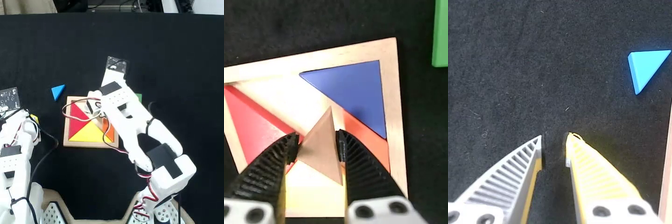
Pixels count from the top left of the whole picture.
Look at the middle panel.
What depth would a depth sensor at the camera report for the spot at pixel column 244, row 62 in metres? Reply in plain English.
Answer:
It's roughly 0.141 metres from the lens.
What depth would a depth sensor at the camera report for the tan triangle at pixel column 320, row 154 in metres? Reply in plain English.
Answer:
It's roughly 0.118 metres from the lens.
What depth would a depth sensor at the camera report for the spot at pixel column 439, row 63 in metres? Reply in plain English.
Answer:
It's roughly 0.117 metres from the lens.
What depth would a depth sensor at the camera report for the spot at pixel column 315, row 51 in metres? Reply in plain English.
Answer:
It's roughly 0.128 metres from the lens.
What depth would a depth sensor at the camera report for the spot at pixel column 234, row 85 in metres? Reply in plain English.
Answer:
It's roughly 0.146 metres from the lens.
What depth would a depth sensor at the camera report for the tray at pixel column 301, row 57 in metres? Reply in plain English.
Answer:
It's roughly 0.130 metres from the lens.
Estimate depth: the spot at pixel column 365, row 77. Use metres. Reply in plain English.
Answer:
Somewhere near 0.127 metres.
